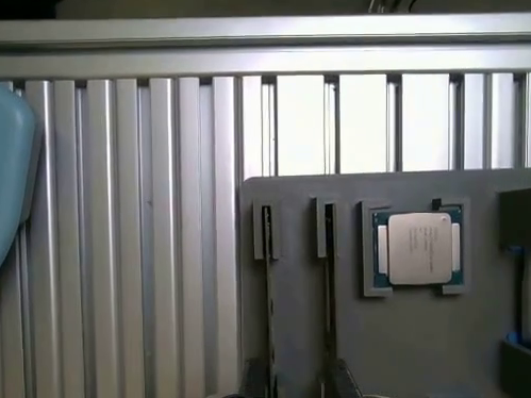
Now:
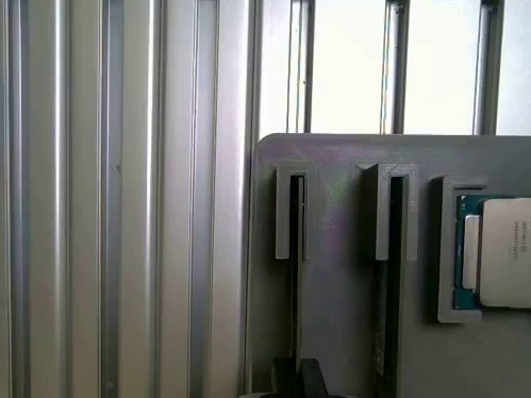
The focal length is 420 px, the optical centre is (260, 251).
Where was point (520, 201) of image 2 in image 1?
[412, 215]
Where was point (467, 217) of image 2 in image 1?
[379, 227]
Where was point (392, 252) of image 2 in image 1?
[328, 252]
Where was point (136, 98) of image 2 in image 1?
[160, 155]
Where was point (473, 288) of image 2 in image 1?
[385, 273]
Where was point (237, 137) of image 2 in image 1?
[229, 179]
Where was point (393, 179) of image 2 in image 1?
[326, 205]
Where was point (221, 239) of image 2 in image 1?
[221, 247]
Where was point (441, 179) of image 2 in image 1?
[360, 203]
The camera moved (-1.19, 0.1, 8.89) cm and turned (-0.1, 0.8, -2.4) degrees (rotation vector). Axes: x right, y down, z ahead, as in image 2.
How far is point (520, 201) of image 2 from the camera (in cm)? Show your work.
Match in image 1: (412, 215)
Lens distortion: small
Corrected for the turn = (412, 215) rotated by (0.1, -0.8, 2.4) degrees = (407, 221)
Parallax in x = 407 − 520 = -113 px
Pixels from centre = 407 − 260 = 147 px
Depth = (focal length × move right − pixels from centre × move ahead) / parallax = (420 × (-1.19) − 147 × 8.89) / (-113) = (-499.8 − 1306.83) / (-113) = -1806.63 / (-113) = 16.0 cm
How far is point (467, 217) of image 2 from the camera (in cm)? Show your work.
Match in image 1: (379, 227)
Lens distortion: small
Corrected for the turn = (379, 227) rotated by (0.1, -0.8, 2.4) degrees = (374, 231)
Parallax in x = 374 − 467 = -93 px
Pixels from centre = 374 − 260 = 114 px
Depth = (focal length × move right − pixels from centre × move ahead) / parallax = (420 × (-1.19) − 114 × 8.89) / (-93) = (-499.8 − 1013.46) / (-93) = -1513.26 / (-93) = 16.3 cm
